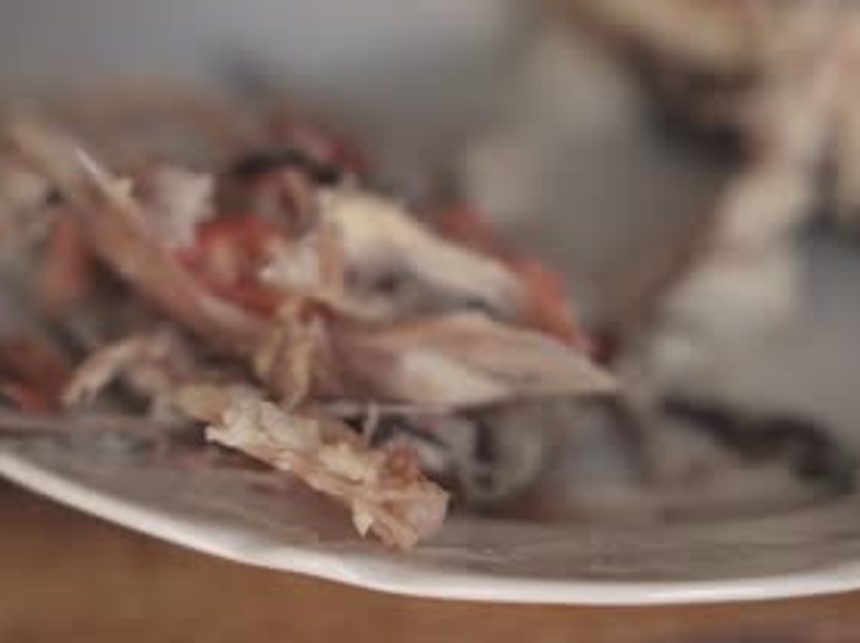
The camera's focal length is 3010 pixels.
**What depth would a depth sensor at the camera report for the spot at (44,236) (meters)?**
0.504

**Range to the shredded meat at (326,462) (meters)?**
0.436

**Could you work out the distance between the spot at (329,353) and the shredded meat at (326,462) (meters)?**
0.034

